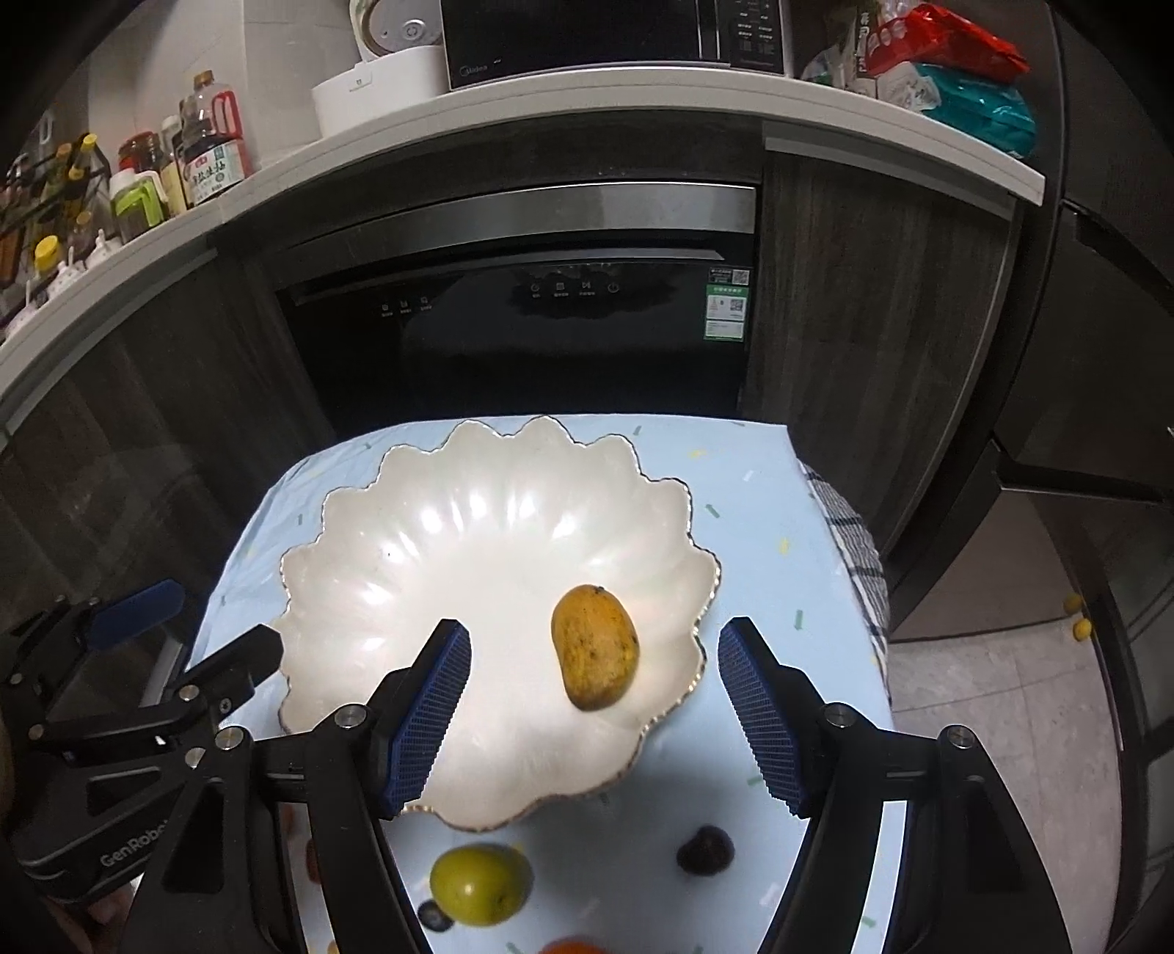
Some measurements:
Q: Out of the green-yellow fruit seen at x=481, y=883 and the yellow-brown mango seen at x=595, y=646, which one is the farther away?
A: I'd go with the yellow-brown mango.
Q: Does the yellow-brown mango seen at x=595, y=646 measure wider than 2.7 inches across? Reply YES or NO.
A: NO
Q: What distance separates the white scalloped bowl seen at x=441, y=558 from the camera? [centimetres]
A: I'd say 33.1 centimetres.
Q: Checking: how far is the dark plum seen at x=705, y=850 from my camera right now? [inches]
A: 6.8 inches.
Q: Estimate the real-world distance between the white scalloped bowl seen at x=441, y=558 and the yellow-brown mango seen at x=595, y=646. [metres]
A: Estimated: 0.153 metres.
